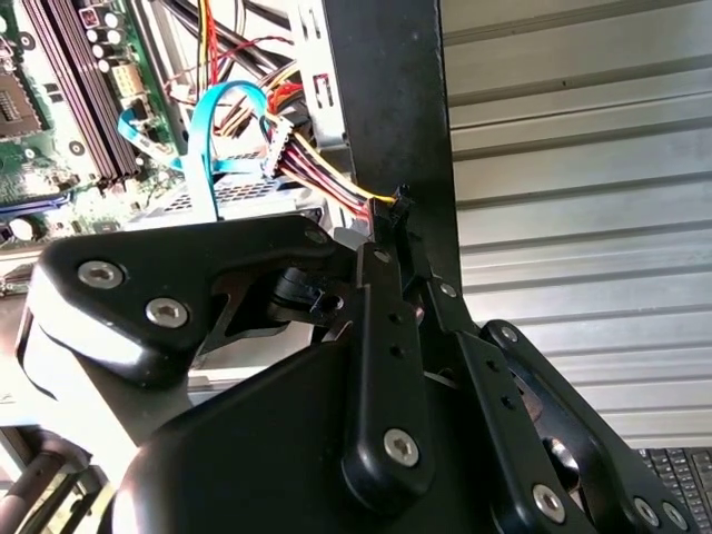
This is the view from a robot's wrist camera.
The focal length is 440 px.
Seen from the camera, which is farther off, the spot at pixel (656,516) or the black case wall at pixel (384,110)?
the black case wall at pixel (384,110)

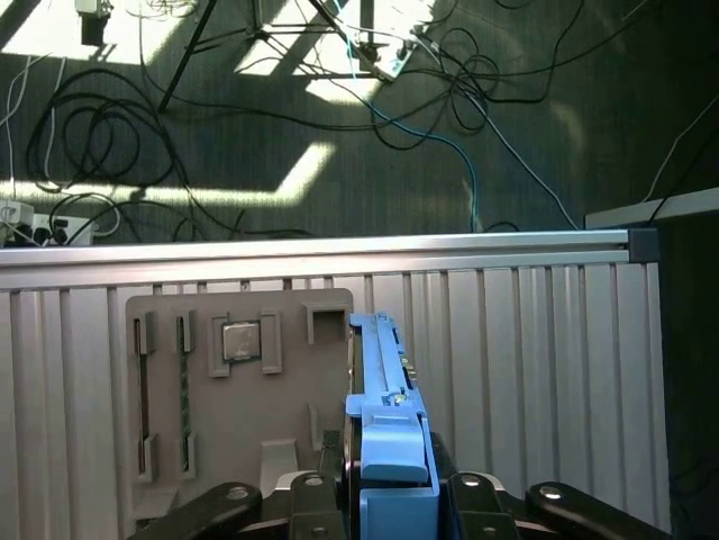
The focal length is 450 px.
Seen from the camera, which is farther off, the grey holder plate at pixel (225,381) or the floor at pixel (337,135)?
the floor

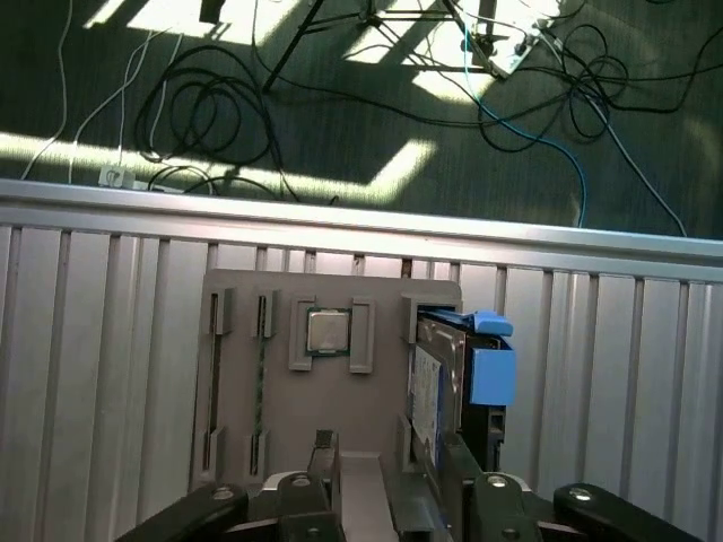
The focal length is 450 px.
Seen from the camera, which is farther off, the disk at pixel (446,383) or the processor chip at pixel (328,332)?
the processor chip

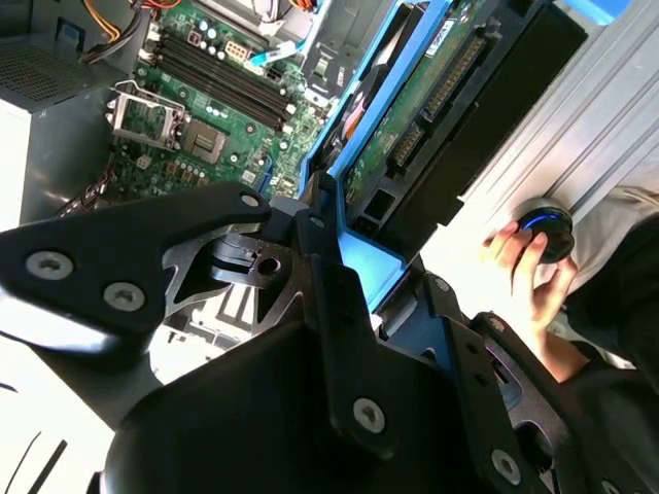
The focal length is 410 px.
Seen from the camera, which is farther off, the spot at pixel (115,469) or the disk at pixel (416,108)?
the disk at pixel (416,108)

